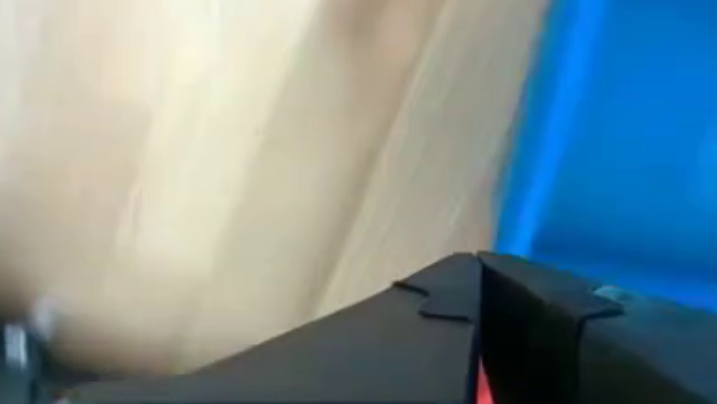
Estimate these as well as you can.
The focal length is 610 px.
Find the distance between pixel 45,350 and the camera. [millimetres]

284 millimeters

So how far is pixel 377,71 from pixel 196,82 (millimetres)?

75 millimeters

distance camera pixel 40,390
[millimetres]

279 millimeters

